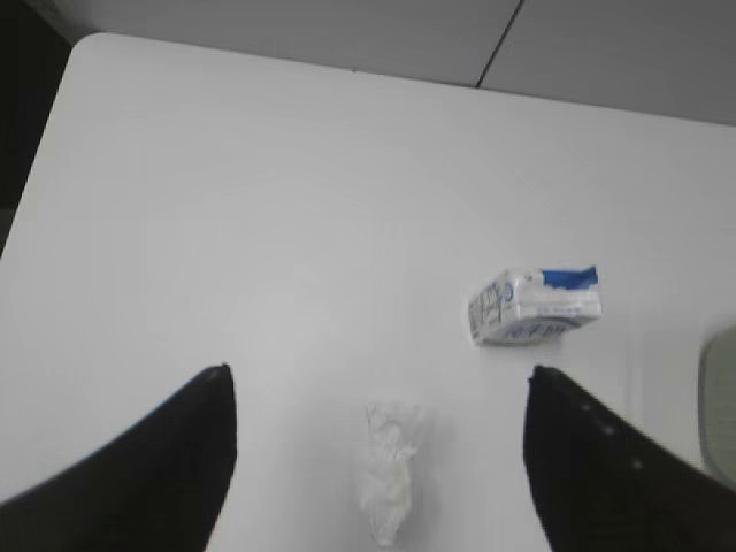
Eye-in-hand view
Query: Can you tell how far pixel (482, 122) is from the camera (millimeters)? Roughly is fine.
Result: 541
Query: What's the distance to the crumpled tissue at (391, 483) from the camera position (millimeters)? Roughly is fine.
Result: 417
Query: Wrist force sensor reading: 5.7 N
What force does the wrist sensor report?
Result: The wrist sensor reports a force of 5.7 N.
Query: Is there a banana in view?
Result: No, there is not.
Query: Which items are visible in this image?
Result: The image shows a small white and blue carton, a crumpled translucent white item, part of a grayish-green object at the right edge, and two dark gripper fingers on a white surface.
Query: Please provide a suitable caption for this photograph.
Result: A robot gripper is positioned above a white surface in a sparsely furnished scene.
